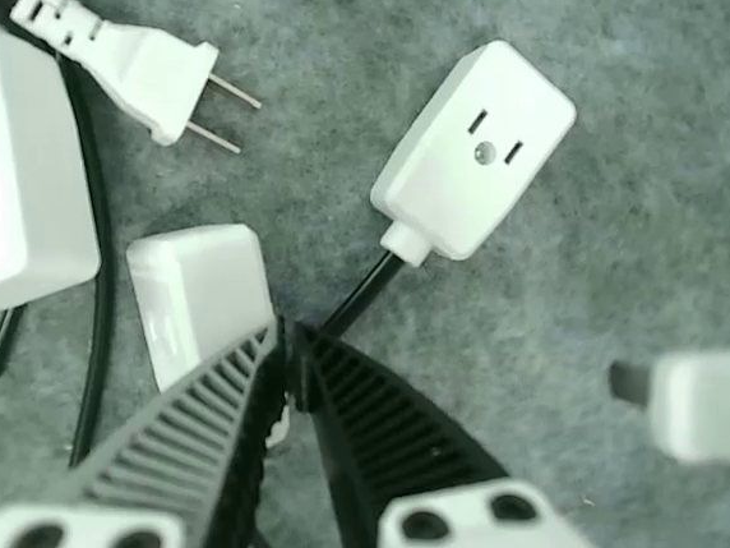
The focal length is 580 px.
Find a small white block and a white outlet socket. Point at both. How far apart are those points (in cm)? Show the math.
Small white block: at (197, 300), depth ≈ 11.2 cm
White outlet socket: at (477, 150), depth ≈ 12.0 cm
Difference in the image plane ≈ 6.4 cm
Depth difference = 12.0 − 11.2 = 0.8 cm
Straight-line distance = √(difference in the image plane² + depth difference²) = √(6.4² + 0.8²) = 6.4 cm
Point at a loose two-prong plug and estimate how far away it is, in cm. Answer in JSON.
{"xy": [135, 60], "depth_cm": 10.7}
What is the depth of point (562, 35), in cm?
12.4
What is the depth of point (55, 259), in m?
0.095
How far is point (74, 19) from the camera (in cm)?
10.5
